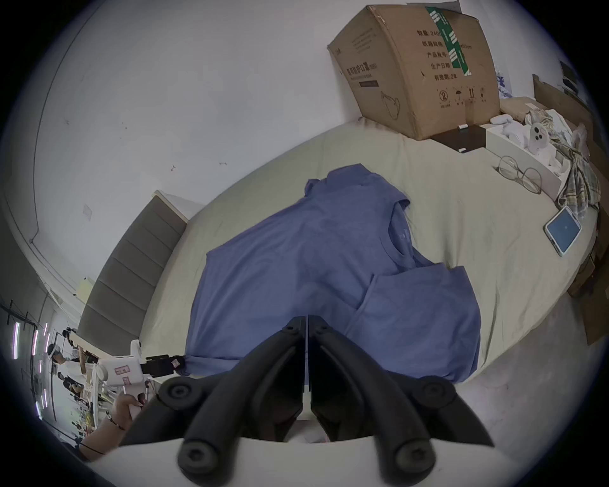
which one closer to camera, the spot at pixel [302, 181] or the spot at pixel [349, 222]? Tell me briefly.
Should be the spot at pixel [349, 222].
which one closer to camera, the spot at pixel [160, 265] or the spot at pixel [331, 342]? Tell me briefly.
Should be the spot at pixel [331, 342].
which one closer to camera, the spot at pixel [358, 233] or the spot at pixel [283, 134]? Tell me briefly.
Should be the spot at pixel [358, 233].
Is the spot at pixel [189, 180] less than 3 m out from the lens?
yes
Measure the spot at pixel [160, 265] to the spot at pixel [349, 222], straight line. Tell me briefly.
I get 1.180 m.
